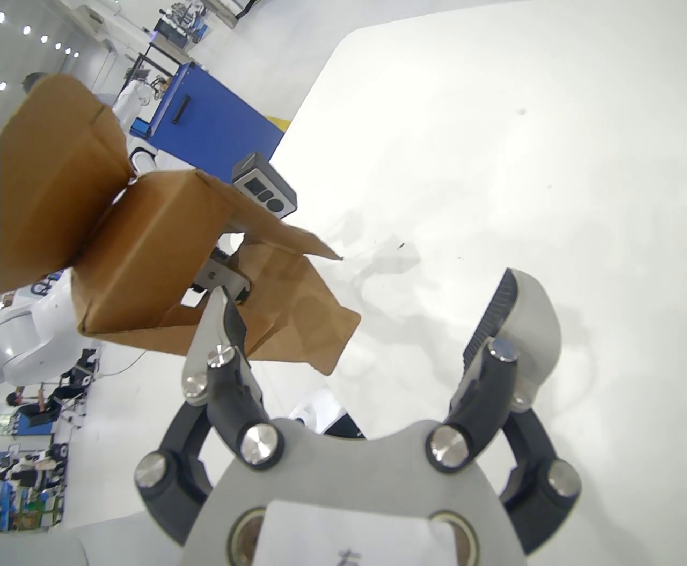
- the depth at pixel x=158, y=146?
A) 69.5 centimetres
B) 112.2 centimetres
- B
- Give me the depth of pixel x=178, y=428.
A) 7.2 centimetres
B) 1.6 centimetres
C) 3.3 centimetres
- A
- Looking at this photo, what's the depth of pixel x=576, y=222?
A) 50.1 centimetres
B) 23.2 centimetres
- B
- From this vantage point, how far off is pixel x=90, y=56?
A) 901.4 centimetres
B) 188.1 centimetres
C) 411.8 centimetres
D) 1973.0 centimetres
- C
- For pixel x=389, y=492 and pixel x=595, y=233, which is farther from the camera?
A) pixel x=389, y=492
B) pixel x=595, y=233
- B
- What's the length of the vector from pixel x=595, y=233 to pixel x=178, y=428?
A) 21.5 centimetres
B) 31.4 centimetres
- B
